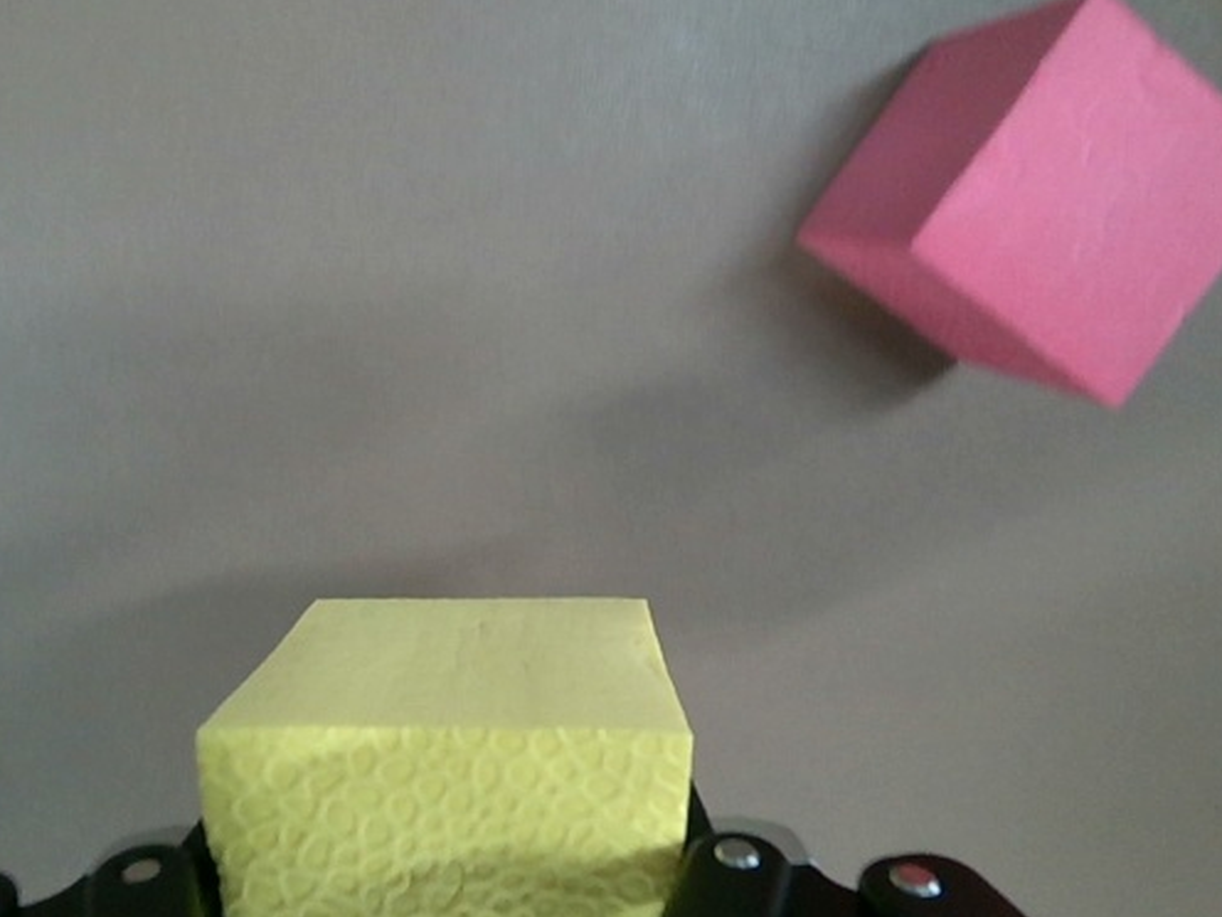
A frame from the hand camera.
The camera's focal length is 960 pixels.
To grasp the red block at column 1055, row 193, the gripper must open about 3.2 inches.
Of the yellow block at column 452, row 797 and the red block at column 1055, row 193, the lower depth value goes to the yellow block.
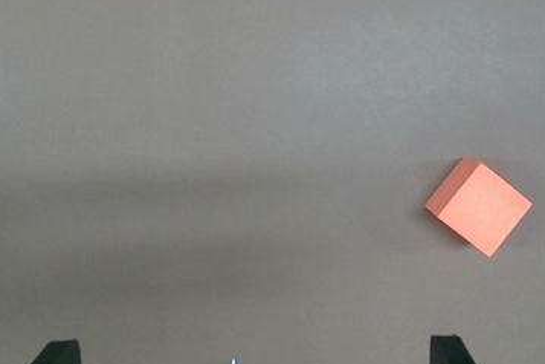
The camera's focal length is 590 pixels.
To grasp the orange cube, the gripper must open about 3.0 inches.
